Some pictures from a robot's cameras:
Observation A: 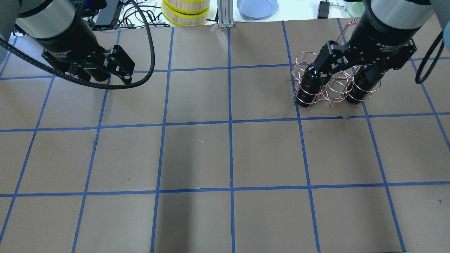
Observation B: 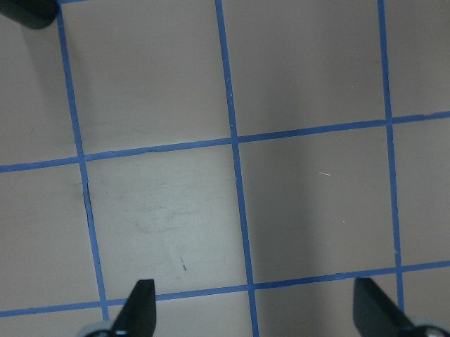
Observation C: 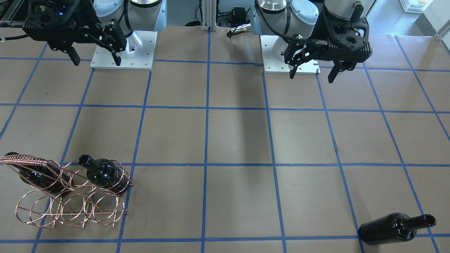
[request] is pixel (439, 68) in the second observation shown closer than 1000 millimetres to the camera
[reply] Yes.
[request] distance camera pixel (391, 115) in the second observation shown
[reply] From where the picture was taken, pixel (391, 115) in the second observation shown is about 505 millimetres away.
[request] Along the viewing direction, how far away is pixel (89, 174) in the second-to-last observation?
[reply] The z-distance from the camera to pixel (89, 174) in the second-to-last observation is 512 millimetres.
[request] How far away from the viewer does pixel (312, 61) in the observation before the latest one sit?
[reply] The depth of pixel (312, 61) in the observation before the latest one is 498 millimetres.
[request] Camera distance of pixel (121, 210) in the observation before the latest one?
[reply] Measured from the camera, pixel (121, 210) in the observation before the latest one is 517 millimetres away.
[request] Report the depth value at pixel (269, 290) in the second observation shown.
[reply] The camera is separated from pixel (269, 290) in the second observation shown by 530 millimetres.
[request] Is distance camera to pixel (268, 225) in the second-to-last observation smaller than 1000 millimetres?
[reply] Yes.
